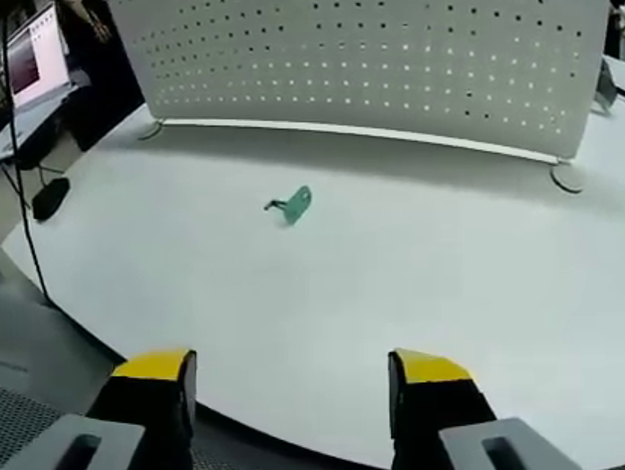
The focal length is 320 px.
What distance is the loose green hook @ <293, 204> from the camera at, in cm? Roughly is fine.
About 32cm
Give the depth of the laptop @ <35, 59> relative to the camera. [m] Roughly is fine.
About 0.50m
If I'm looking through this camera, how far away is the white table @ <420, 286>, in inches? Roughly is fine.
About 10in
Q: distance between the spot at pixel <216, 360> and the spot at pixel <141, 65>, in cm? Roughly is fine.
About 51cm
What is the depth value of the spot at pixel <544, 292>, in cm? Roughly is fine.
About 23cm
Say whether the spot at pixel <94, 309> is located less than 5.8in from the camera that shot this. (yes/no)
No
